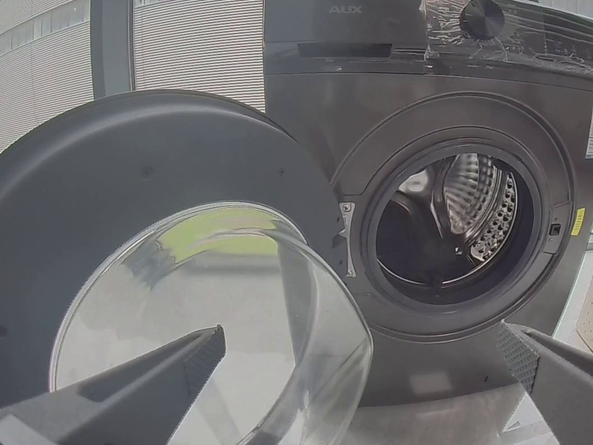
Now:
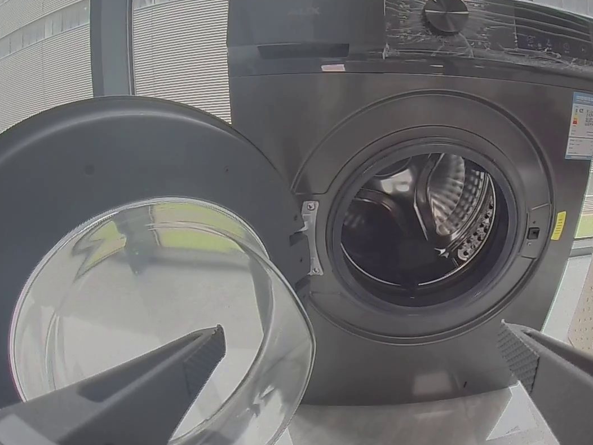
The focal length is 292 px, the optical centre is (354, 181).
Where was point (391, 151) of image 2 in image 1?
[428, 152]
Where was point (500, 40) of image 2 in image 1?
[532, 45]
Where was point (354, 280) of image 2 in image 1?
[386, 281]
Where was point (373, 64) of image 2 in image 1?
[413, 64]
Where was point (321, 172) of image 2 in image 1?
[358, 173]
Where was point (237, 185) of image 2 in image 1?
[289, 188]
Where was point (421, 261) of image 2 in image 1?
[444, 259]
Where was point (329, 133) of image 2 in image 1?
[368, 134]
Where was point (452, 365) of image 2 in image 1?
[475, 360]
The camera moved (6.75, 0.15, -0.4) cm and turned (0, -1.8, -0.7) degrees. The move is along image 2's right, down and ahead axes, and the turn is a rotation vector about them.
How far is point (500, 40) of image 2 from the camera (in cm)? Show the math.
In image 1: (532, 45)
Lens distortion: too large to triangulate
Depth by eye ≈ 36.2 cm
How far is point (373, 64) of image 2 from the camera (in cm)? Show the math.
In image 1: (413, 64)
Lens distortion: too large to triangulate
Depth by eye ≈ 37.2 cm
